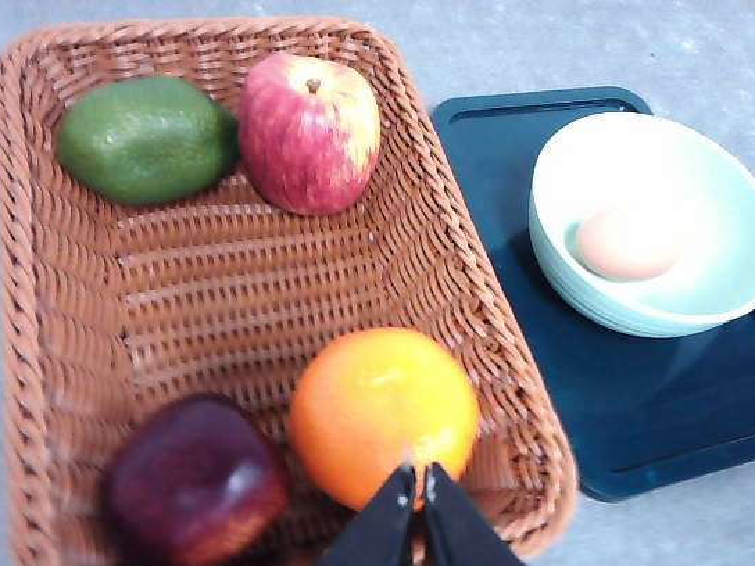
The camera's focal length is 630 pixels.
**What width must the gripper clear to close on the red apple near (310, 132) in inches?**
Around 2.7 in

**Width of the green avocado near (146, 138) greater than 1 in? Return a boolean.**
True

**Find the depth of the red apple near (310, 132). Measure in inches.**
Around 11.5 in

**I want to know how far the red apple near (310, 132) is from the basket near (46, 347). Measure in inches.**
Around 5.6 in

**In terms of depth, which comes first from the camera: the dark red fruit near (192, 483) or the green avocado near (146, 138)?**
The dark red fruit

